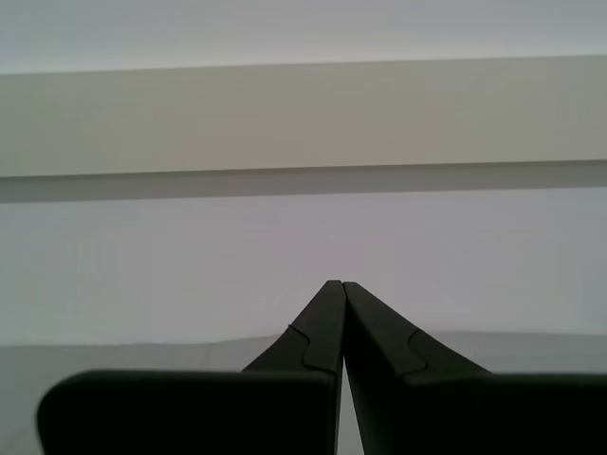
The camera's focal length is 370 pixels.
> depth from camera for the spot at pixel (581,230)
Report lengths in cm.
48.6 centimetres
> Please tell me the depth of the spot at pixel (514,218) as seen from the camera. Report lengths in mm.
485 millimetres
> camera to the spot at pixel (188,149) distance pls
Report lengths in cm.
43.9 centimetres
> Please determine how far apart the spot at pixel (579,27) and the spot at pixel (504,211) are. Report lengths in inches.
8.5 inches
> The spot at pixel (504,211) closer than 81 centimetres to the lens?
yes
